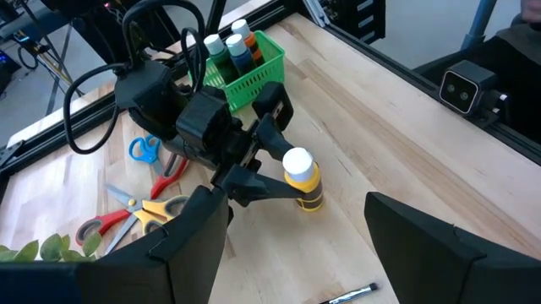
Compute the depth of the point at column 32, row 214 in camera coordinates.
Answer: Looks like 48.2 cm.
Distance from the point at column 32, row 214 to the point at column 409, row 71?
Answer: Close to 67.4 cm.
Camera distance of the point at column 15, row 60?
Answer: The depth is 356.8 cm.
What's the camera depth reading for the point at column 254, row 175?
Answer: Roughly 28.0 cm.
I need to know: is the point at column 335, row 59 nearer the camera than the point at column 478, row 221 is? Return a boolean.
Answer: False
